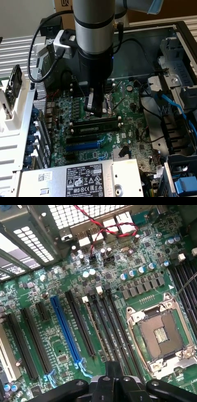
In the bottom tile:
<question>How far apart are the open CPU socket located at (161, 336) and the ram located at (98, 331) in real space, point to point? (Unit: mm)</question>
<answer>Estimated: 87 mm.</answer>
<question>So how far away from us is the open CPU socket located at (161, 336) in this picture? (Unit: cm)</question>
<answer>Roughly 22 cm.</answer>
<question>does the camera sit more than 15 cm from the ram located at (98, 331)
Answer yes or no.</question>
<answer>yes</answer>
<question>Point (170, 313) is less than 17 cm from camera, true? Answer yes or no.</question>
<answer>no</answer>
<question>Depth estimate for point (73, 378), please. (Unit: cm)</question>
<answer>It's 22 cm away.</answer>
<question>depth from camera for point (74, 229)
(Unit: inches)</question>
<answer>8 in, roughly.</answer>
